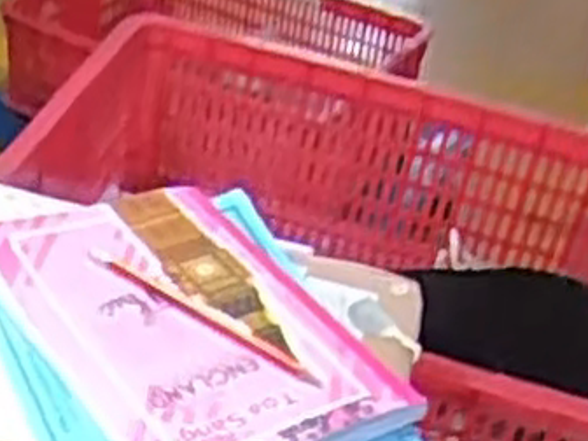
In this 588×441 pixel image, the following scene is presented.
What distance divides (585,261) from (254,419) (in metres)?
0.655

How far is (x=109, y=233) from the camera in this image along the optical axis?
0.809 metres

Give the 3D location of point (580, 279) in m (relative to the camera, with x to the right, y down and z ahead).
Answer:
(0.282, 0.059, 1.277)

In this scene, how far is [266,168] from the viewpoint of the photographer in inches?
52.58

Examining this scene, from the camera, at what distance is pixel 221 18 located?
249.3cm

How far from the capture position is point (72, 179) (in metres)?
1.334

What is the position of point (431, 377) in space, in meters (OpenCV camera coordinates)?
(0.096, 0.110, 0.889)

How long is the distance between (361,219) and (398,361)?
1.775ft

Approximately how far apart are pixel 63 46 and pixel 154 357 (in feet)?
5.526

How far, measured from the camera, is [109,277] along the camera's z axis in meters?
0.772

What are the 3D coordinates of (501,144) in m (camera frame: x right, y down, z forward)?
(0.195, -0.071, 1.226)

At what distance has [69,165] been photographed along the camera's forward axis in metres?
1.328

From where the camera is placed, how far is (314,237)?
4.374ft

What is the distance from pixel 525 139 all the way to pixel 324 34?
3.974 ft

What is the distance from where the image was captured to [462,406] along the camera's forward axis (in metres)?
0.913

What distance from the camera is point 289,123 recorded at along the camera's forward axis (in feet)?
4.278

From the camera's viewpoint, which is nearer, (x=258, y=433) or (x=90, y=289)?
(x=258, y=433)

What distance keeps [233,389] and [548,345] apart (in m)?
0.580

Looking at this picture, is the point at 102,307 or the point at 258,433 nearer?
the point at 258,433

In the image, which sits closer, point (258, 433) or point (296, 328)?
point (258, 433)

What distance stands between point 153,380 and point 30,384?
0.070m
